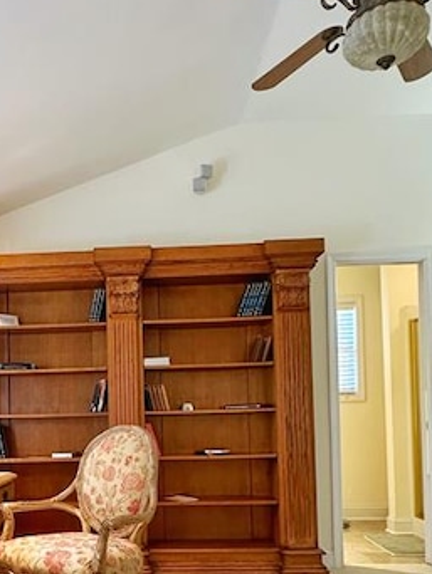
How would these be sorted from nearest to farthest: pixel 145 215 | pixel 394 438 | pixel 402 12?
pixel 402 12
pixel 145 215
pixel 394 438

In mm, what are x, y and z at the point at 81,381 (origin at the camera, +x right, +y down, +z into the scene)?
(-966, 692, 4243)

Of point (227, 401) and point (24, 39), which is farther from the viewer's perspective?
point (227, 401)

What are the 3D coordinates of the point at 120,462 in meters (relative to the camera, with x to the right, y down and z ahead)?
(-0.46, 0.85, 2.81)

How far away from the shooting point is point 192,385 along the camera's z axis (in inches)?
170

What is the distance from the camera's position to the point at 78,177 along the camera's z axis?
434cm

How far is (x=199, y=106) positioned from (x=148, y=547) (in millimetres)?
2827

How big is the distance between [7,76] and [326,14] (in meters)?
1.68

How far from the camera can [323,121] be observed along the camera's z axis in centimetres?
482

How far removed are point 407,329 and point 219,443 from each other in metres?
2.35

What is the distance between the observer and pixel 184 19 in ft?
10.2

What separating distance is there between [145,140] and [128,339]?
1.31 metres

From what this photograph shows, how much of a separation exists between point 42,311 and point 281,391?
1.75 m

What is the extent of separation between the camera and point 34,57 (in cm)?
288

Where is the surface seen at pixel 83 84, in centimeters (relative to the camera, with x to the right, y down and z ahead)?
(-70, -98, 326)

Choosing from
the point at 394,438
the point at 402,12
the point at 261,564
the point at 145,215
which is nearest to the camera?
the point at 402,12

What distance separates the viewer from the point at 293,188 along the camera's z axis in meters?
4.69

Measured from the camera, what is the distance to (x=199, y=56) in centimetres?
349

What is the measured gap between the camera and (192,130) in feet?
14.6

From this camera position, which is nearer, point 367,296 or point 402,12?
point 402,12

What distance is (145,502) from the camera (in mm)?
2636

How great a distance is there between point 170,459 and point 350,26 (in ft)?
8.17
